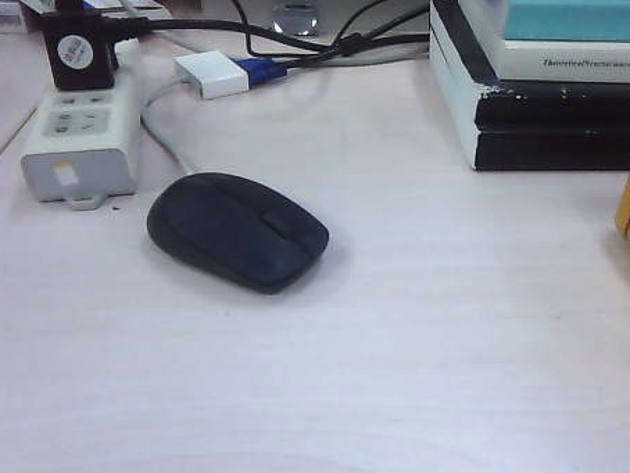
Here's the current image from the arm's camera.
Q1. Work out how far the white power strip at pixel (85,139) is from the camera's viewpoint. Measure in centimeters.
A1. 37.9 centimeters

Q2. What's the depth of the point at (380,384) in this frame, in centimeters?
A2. 26.7 centimeters

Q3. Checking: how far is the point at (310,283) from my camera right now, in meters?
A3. 0.323 meters

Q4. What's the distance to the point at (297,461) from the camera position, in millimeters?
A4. 239 millimeters

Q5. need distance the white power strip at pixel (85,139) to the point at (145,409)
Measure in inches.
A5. 7.2 inches

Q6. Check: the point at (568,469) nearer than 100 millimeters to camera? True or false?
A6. false

